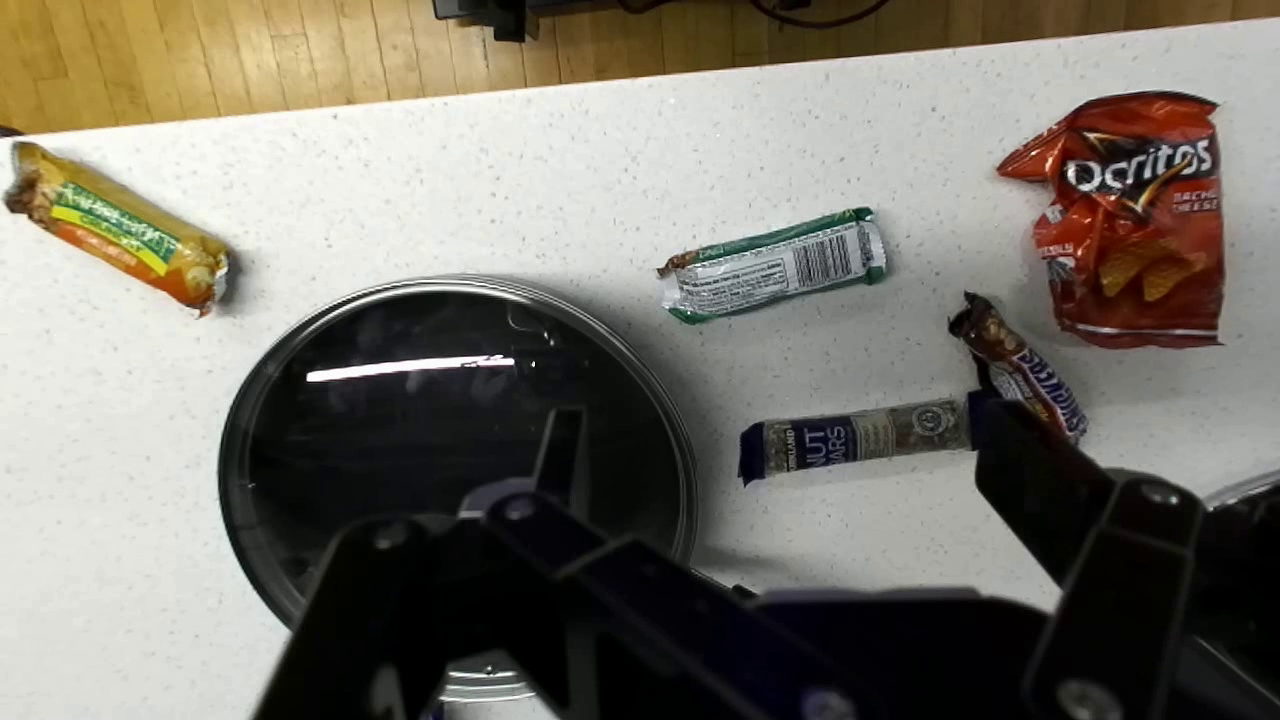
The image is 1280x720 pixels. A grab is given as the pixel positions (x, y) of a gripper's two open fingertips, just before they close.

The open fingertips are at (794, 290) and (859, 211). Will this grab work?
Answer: No

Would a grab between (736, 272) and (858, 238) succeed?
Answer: No

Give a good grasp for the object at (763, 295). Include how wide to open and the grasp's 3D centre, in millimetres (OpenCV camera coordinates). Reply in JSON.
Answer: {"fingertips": [[756, 217], [776, 311]], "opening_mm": 60, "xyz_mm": [72, -52, 441]}

